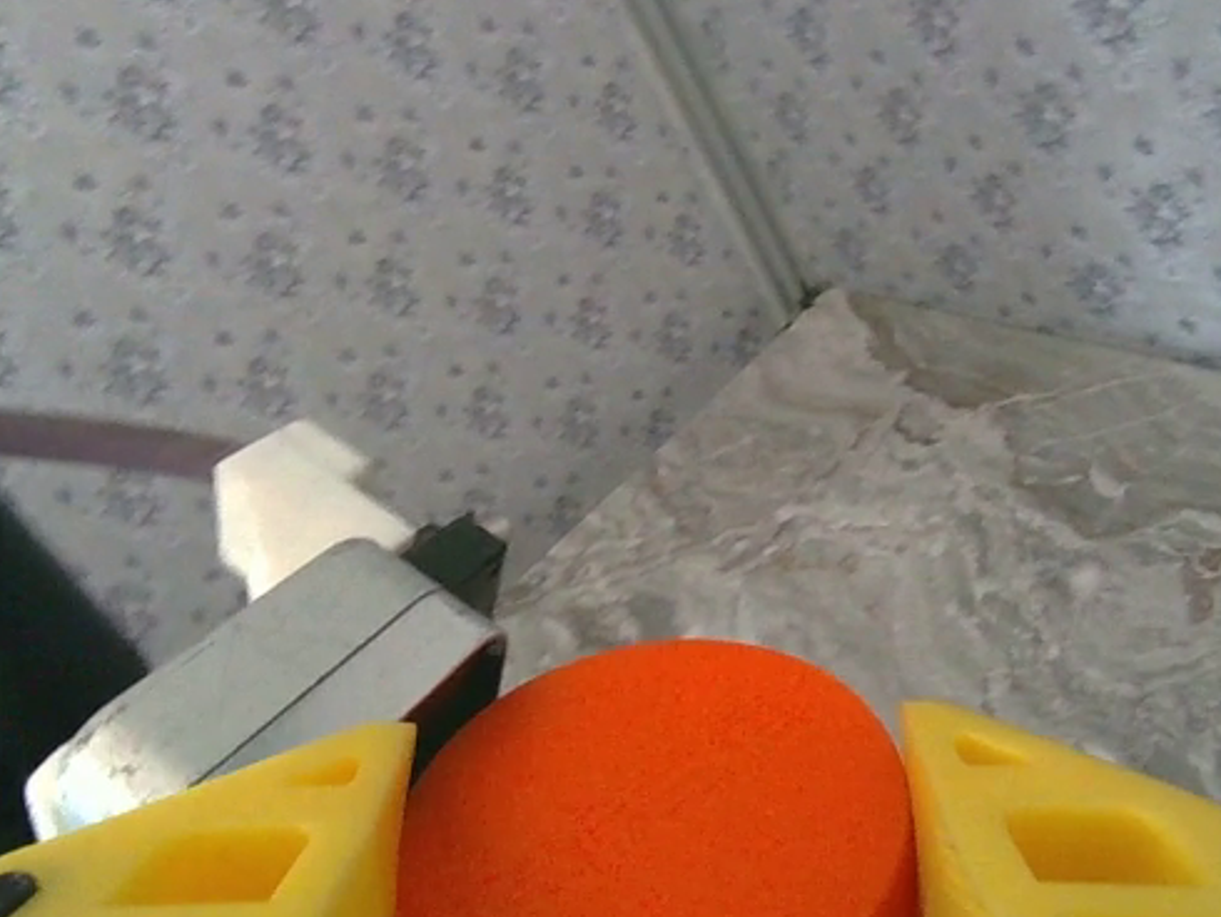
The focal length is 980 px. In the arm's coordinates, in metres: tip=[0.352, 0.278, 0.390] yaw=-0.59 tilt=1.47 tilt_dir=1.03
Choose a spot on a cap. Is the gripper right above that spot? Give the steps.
Cap: pixel (661, 796)
Spot straight below the gripper: (649, 765)
Error right in the image: about 0.002 m
Error up in the image: about -0.007 m
Image right, in the arm's axes = (cos(yaw), sin(yaw)) = (cos(-0.59), sin(-0.59)) = (0.831, -0.556)
Image up, in the arm's axes = (-sin(yaw), cos(yaw)) = (0.556, 0.831)
Move = error right * image right + error up * image up = 0.002 * (0.831, -0.556) + (-0.007) * (0.556, 0.831) = (-0.002, -0.007) m
Goal = tip + move = (0.352, 0.278) + (-0.002, -0.007) = (0.350, 0.271) m
Distance to move = sqrt((-0.002)^2 + (-0.007)^2) = 0.007 m
Lined up (within 0.02 m)? 0.007 < 0.02, so yes
